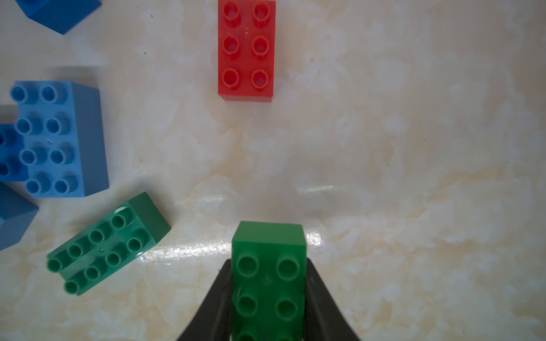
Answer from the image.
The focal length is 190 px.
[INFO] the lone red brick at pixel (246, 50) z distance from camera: 11.0 centimeters.
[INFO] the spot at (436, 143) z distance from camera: 13.6 centimeters.
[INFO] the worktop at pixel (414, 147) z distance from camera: 13.6 centimeters.
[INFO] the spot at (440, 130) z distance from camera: 13.5 centimeters.
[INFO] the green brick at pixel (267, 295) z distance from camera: 7.7 centimeters.
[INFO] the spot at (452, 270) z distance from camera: 14.8 centimeters.
